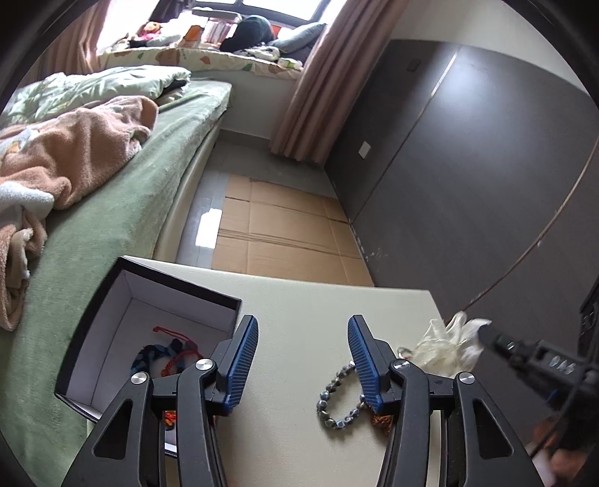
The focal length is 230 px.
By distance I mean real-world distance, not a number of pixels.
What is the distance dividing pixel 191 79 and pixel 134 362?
139.1 centimetres

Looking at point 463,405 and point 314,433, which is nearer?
point 463,405

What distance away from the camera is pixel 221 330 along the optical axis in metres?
0.185

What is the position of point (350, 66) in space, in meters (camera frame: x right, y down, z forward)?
(0.300, -1.180, 1.007)

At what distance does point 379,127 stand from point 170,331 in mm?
1300

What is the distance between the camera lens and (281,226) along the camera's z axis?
102.0cm

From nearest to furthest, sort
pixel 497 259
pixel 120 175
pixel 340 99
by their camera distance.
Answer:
pixel 120 175
pixel 497 259
pixel 340 99

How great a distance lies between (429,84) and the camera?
69.5 cm

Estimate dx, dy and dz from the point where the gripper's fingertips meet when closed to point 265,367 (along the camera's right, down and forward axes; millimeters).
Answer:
(-31, 58, 52)

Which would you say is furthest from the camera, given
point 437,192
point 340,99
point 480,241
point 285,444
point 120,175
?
point 340,99

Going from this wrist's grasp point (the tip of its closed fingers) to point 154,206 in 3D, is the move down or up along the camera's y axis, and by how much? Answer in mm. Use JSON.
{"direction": "up", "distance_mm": 118}

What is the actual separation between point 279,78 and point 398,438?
1.630 meters

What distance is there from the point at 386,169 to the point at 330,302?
95.1 cm

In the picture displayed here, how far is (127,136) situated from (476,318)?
90.9 cm

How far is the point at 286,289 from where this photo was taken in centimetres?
24.8

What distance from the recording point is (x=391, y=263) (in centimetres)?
90.4

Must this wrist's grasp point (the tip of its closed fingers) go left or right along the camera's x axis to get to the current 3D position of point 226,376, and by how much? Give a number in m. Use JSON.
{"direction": "left", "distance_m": 0.024}

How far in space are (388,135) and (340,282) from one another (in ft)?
2.563

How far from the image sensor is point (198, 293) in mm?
150

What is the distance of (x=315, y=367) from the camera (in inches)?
7.84

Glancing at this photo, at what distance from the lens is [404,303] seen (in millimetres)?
302

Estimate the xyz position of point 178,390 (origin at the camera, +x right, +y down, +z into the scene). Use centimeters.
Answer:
(-3.9, 4.1, 5.6)

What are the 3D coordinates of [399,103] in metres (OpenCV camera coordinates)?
(0.502, -0.804, 0.901)

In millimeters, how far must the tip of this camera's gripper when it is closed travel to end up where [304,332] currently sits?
98

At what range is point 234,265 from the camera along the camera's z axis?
78.6cm

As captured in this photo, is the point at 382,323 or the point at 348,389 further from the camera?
the point at 382,323
